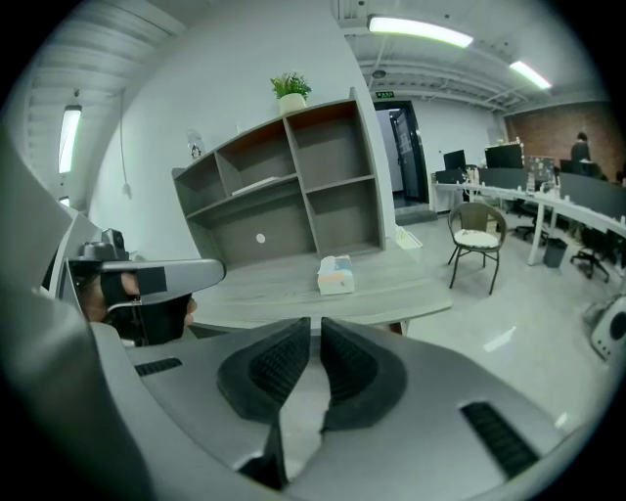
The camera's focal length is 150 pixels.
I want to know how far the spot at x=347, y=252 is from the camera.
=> It's roughly 58.6 cm from the lens.
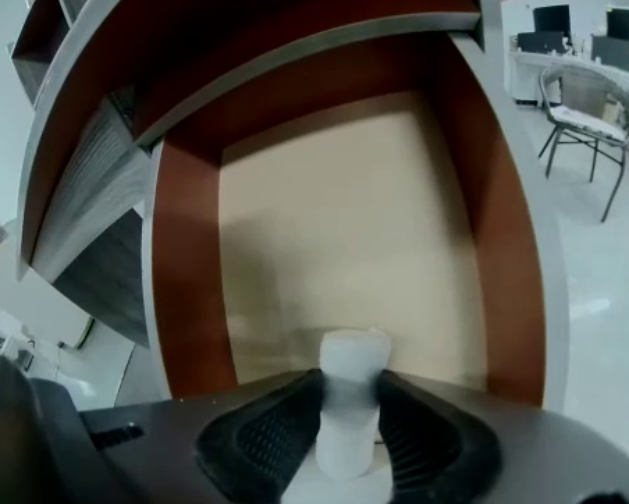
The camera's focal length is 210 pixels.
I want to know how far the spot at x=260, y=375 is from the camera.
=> It's roughly 13.4 cm from the lens.
